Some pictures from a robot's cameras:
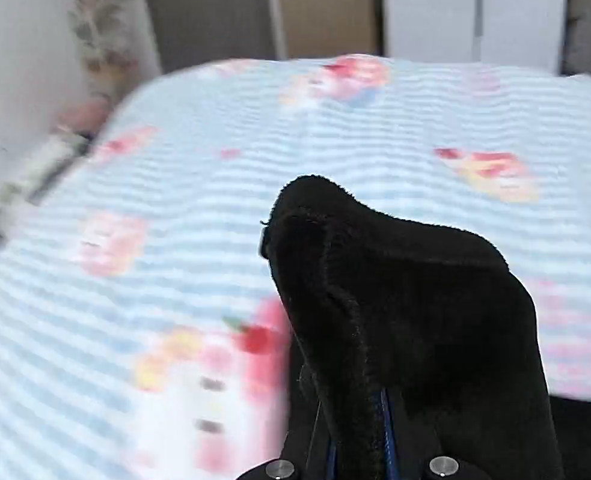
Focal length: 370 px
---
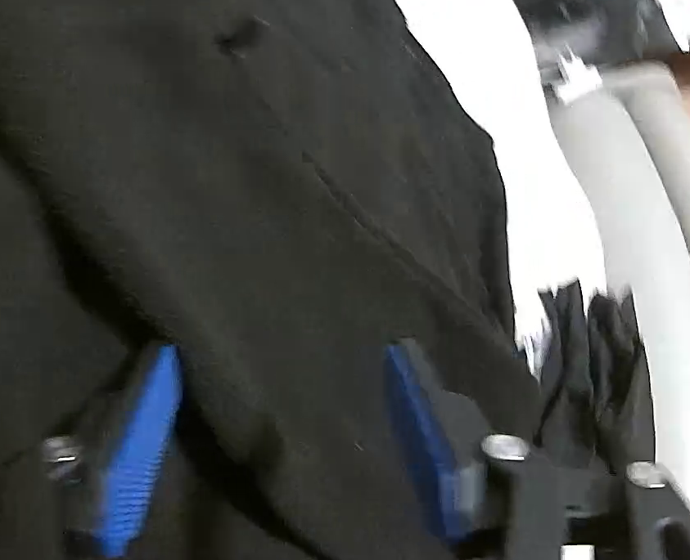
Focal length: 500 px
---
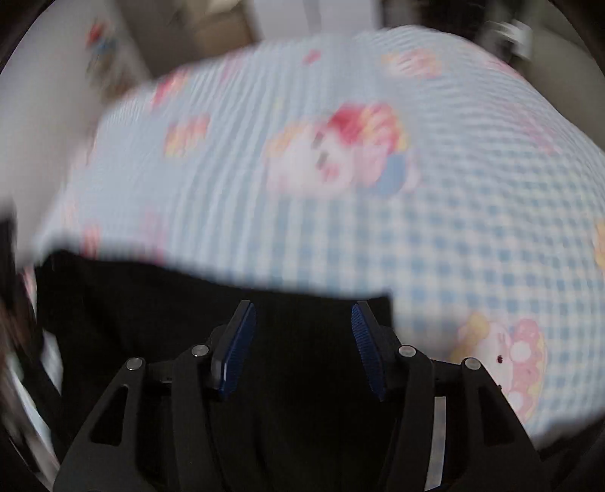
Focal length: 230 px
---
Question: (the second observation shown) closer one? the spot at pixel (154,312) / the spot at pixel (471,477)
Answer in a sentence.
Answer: Between the spot at pixel (471,477) and the spot at pixel (154,312), the nearer to the camera turns out to be the spot at pixel (471,477).

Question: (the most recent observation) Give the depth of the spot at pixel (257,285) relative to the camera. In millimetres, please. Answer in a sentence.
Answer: The camera is separated from the spot at pixel (257,285) by 252 mm.

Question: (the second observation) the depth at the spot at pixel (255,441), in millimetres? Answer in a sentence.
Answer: The range from the camera to the spot at pixel (255,441) is 144 mm.

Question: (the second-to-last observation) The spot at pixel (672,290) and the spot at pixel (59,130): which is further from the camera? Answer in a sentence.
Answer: Of the spot at pixel (672,290) and the spot at pixel (59,130), the one with the larger depth is the spot at pixel (672,290).

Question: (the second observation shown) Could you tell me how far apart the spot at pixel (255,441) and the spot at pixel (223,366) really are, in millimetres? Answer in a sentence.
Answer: In the real scene, the spot at pixel (255,441) and the spot at pixel (223,366) are separated by 27 mm, point to point.

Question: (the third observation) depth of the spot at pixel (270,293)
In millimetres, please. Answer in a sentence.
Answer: The spot at pixel (270,293) appears at a camera distance of 246 mm.

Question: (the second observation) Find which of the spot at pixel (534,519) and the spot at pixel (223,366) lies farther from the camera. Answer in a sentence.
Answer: Of the spot at pixel (534,519) and the spot at pixel (223,366), the one sitting further away is the spot at pixel (223,366).

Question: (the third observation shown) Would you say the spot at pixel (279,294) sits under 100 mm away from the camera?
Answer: No.

